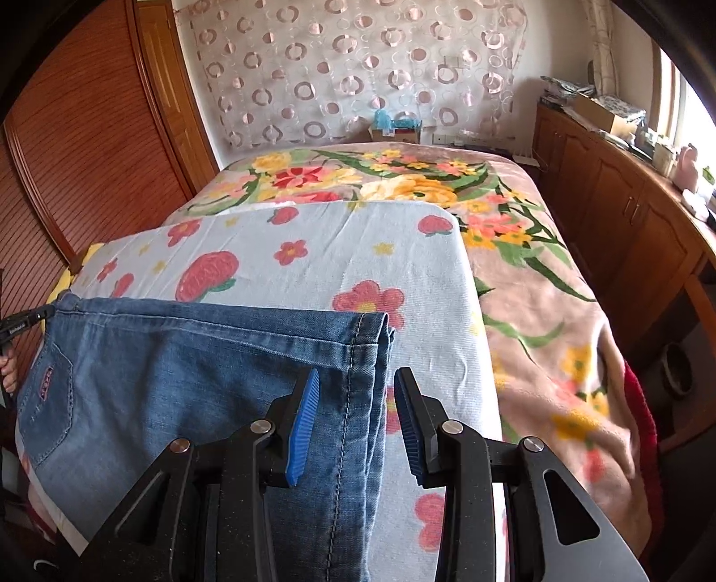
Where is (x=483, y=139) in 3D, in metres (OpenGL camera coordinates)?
(0.863, 1.126, -1.466)

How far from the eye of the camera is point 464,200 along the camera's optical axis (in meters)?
0.773

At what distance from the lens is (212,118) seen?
1587 millimetres

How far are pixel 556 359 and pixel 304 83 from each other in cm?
199.1

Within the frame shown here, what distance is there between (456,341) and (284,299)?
0.449 ft

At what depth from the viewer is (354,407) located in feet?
0.467

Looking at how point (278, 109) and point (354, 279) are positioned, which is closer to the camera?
point (354, 279)

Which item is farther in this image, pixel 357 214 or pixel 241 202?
pixel 241 202

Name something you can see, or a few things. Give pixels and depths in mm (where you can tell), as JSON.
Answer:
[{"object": "floral blanket", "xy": [560, 313], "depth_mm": 466}, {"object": "cluttered wooden cabinet", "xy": [625, 215]}, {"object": "pants", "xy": [200, 368], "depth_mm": 161}]

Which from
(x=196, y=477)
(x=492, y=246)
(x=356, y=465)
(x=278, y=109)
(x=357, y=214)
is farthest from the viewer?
(x=278, y=109)

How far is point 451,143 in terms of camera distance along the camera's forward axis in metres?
1.541

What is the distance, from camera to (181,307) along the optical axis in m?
0.188

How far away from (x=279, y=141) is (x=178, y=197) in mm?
1023

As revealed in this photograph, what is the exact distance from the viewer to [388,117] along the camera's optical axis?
148.6cm

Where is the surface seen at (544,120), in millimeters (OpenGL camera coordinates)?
(1217, 1196, -1154)

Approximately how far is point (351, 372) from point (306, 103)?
1994 mm

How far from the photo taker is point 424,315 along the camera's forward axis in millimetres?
196

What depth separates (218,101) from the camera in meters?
1.472
